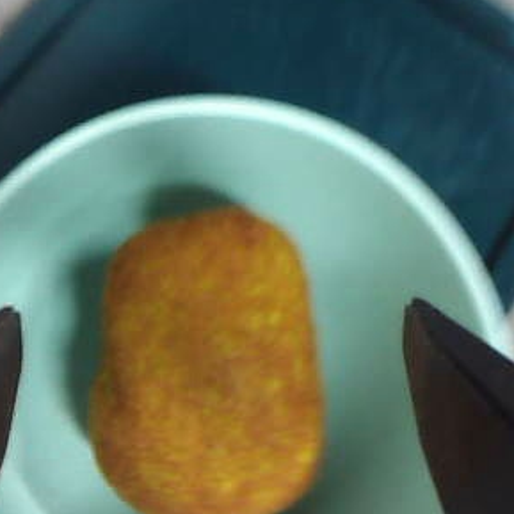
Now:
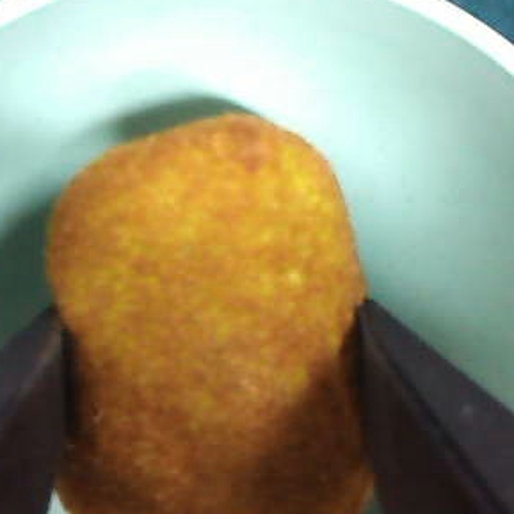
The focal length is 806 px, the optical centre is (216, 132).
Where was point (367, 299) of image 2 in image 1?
[317, 334]
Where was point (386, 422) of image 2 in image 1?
on the gripper
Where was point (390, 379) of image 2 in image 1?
on the gripper
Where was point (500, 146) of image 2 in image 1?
[410, 242]
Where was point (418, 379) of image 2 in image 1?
on the gripper
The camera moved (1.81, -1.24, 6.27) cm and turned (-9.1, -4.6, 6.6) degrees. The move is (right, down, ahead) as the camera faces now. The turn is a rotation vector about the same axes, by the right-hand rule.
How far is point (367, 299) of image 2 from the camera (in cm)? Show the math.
Same point in image 1: (317, 334)
Lens distortion: small
Without the rotation = (317, 334) rotated by (9.1, 4.6, -6.6) degrees = (395, 188)
Parallax in y = 188 - 299 = -111 px
Pixels from centre = 188 - 132 = 56 px
Depth = (focal length × move down - pixels from centre × move ahead) / parallax = (806 × (-1.24) - 56 × 6.27) / (-111) = (-999.44 - 351.12) / (-111) = -1350.56 / (-111) = 12.2 cm
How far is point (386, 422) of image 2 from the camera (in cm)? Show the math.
Same point in image 1: it moves with the camera, so can't triangulate
Depth ≈ 10.2 cm
